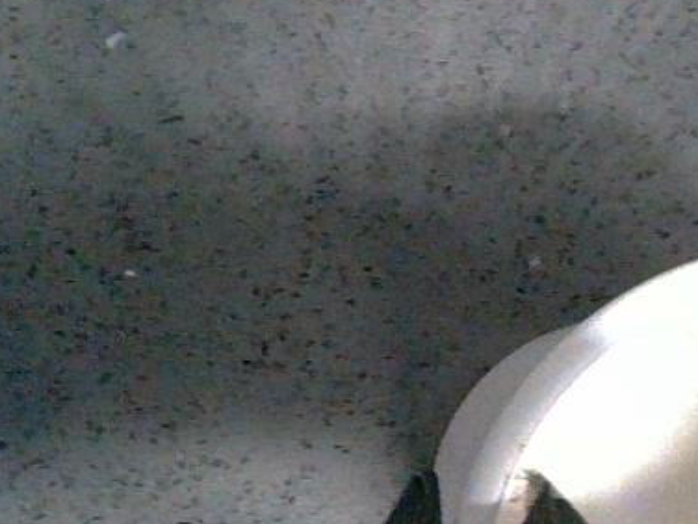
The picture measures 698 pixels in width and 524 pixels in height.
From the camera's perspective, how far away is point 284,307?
6.95 inches

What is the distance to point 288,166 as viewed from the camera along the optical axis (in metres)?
0.18

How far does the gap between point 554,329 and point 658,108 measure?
0.06 m

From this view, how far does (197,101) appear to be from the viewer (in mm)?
183

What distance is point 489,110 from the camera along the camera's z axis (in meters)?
0.18

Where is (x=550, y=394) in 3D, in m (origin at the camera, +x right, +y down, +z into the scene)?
(0.024, 0.016, 0.085)

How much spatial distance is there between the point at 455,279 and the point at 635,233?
1.79 inches

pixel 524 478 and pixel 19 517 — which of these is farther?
pixel 19 517

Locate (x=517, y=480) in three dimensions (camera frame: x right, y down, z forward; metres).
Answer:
(0.020, 0.026, 0.086)

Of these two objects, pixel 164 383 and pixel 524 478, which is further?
pixel 164 383

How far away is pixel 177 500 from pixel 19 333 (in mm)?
54

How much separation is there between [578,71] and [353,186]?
62 mm

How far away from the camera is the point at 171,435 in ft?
0.56

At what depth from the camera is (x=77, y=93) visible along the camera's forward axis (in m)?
0.18

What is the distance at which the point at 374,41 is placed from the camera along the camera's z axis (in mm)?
185

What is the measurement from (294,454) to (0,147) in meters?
0.10

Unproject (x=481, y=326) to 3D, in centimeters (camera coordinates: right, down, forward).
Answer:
(3.2, 1.5, 17.5)

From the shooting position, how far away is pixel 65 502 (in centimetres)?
17.0

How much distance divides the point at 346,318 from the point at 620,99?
0.280 ft

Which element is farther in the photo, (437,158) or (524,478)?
(437,158)

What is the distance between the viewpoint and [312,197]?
0.18 m
